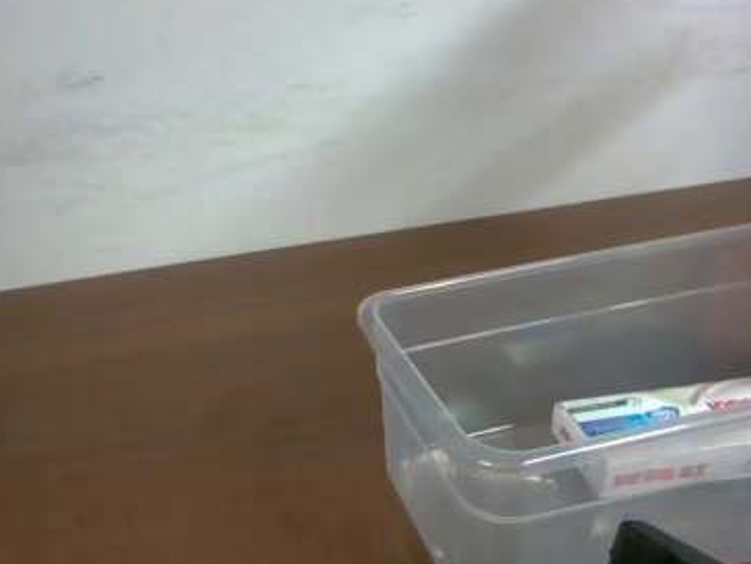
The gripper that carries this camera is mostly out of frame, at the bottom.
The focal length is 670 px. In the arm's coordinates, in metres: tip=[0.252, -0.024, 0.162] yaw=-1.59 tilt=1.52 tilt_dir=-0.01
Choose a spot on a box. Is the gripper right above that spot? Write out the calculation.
Box: pixel (645, 315)
Spot straight below the gripper: below the image
Gap right in the image ≈ 0.190 m
Gap up in the image ≈ 0.262 m
Image right, in the arm's axes = (cos(yaw), sin(yaw)) = (cos(-1.59), sin(-1.59)) = (-0.019, -1.000)
Image up, in the arm's axes = (-sin(yaw), cos(yaw)) = (1.000, -0.019)
Move = gap right × image right + gap up × image up = 0.190 × (-0.019, -1.000) + 0.262 × (1.000, -0.019) = (0.258, -0.195) m
Goal = tip + move = (0.252, -0.024) + (0.258, -0.195) = (0.510, -0.219) m
Length of the move = √(0.258² + (-0.195)²) = 0.323 m
Lined up (within 0.02 m)? 0.323 ≥ 0.02, so no
